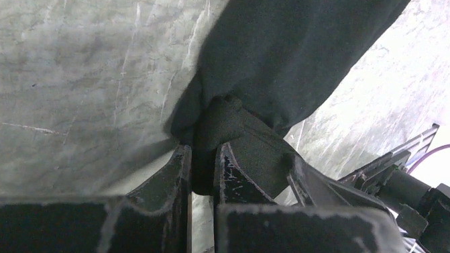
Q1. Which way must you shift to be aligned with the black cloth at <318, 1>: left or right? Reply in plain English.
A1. Pretty sure it's right.

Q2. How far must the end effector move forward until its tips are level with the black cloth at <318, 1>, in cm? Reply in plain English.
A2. Approx. 8.3 cm.

